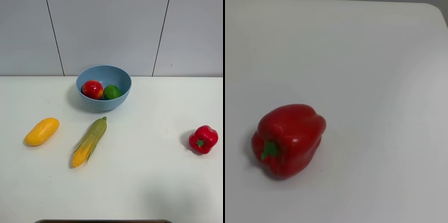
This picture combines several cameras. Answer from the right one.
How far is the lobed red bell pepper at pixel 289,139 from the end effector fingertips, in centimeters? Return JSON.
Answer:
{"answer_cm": 25.6}
